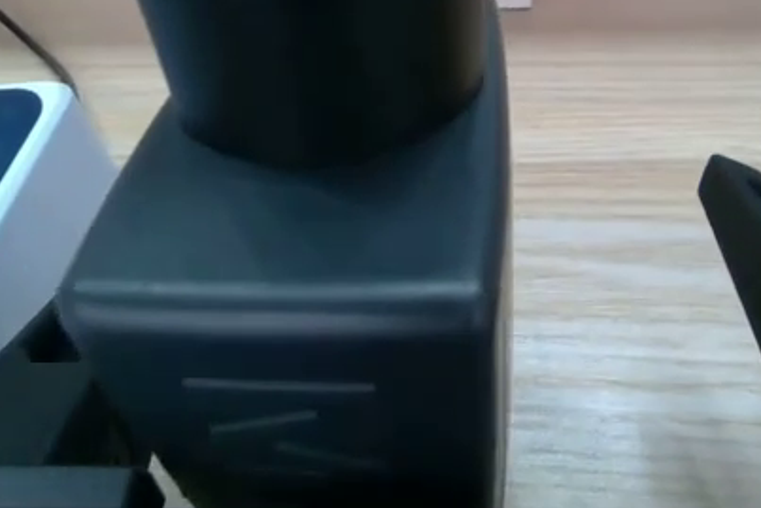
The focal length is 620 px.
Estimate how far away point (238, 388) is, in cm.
4.9
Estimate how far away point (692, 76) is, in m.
0.242
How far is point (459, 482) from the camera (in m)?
0.057
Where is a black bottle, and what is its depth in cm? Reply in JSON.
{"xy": [286, 297], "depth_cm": 4.4}
